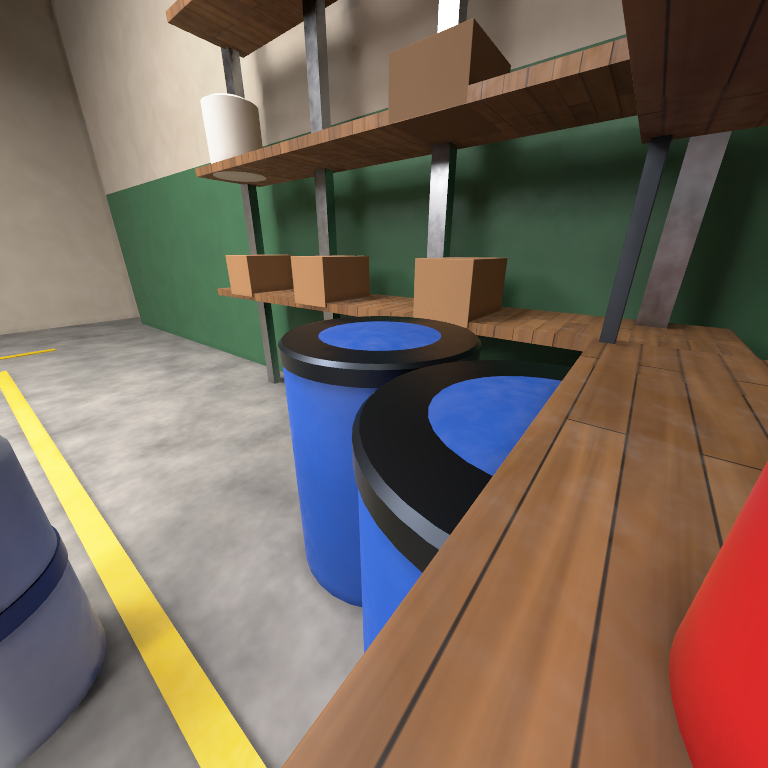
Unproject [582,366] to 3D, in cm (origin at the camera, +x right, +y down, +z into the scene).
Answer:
(34.3, -3.0, 56.4)

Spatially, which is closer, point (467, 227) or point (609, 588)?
point (609, 588)

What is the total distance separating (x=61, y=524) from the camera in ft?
4.071

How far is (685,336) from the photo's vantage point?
0.928 m

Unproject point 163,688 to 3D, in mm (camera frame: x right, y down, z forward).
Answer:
(-518, 715, 767)

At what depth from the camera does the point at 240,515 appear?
128.4 cm

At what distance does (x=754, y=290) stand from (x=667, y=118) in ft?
3.016

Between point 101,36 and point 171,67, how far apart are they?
4.326 ft

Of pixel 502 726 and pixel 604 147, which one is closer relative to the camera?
pixel 502 726

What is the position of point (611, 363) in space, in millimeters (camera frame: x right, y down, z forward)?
(404, -36, 579)

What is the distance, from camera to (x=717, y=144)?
853 mm

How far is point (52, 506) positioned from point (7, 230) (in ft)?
15.276

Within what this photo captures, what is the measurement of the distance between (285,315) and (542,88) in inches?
82.12

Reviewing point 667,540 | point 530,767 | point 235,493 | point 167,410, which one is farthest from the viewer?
point 167,410

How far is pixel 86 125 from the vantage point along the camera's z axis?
377.6 cm

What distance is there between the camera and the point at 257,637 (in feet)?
2.884

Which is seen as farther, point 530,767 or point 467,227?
point 467,227

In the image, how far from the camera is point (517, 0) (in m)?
1.166

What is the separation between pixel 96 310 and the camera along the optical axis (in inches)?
184.40

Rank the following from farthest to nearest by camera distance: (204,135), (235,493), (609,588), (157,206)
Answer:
(157,206) > (204,135) > (235,493) > (609,588)

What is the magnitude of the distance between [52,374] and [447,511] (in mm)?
3753

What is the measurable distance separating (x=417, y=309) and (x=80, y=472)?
172.6 centimetres

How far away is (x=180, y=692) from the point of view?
0.760 m
